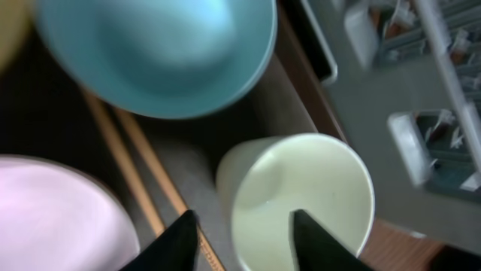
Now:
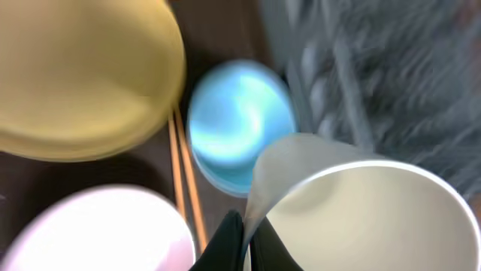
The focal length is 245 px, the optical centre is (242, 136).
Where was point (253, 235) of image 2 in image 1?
on the gripper
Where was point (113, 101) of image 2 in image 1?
out of view
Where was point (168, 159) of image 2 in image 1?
[83, 95]
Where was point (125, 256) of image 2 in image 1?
[65, 234]
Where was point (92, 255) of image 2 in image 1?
[17, 243]
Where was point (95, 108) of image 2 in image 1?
out of view
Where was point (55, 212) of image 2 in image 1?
out of view
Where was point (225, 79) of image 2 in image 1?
out of view
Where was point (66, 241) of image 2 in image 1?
out of view
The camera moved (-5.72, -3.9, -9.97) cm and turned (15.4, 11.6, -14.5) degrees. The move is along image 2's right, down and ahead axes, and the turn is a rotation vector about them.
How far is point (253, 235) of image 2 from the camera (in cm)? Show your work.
In image 1: it moves with the camera, so can't triangulate
Depth: about 7.3 cm
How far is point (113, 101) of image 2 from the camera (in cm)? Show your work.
In image 1: out of view, so can't triangulate
Depth: about 21.9 cm
